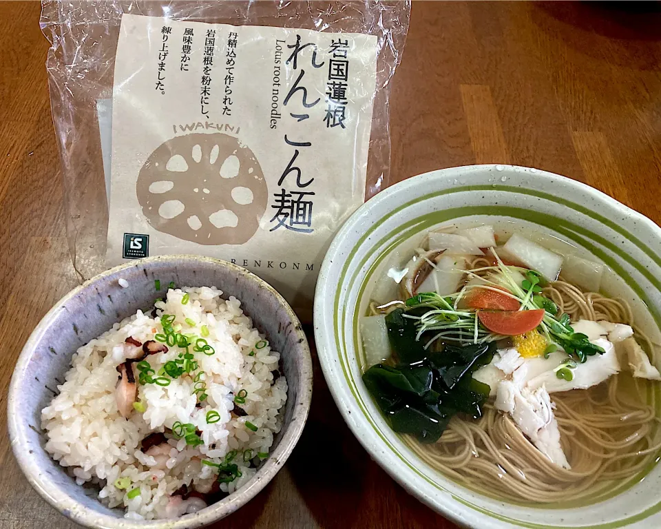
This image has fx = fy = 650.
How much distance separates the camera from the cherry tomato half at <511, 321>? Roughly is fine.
About 29 cm.
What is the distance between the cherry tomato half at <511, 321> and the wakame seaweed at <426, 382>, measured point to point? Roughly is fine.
It's about 5 cm.
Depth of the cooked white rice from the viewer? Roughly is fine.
Approximately 25 cm.
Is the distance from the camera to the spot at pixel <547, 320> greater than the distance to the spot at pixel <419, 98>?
no
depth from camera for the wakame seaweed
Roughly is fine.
That's 27 cm.
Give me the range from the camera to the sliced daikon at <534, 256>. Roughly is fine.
Its depth is about 31 cm.
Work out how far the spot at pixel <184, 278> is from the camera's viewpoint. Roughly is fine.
Approximately 28 cm.
